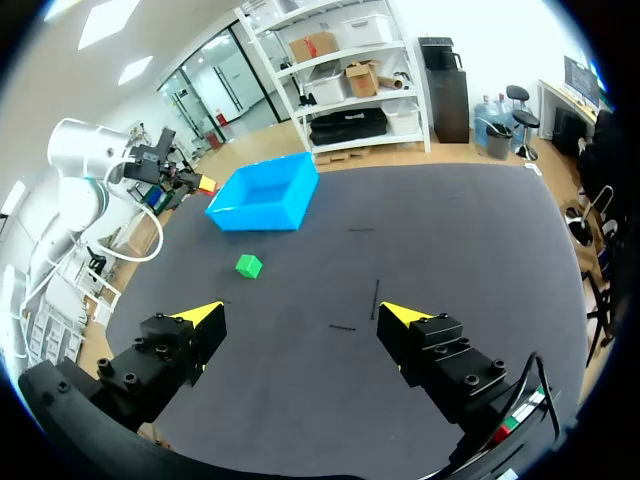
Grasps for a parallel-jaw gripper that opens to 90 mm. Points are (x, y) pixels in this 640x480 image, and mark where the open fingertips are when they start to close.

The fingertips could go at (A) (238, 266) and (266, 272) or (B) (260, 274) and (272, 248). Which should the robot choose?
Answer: A

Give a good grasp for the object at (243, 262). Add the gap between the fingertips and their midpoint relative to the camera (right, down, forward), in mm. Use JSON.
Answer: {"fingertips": [[244, 286], [260, 253]], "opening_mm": 70, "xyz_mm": [-101, 65, 370]}

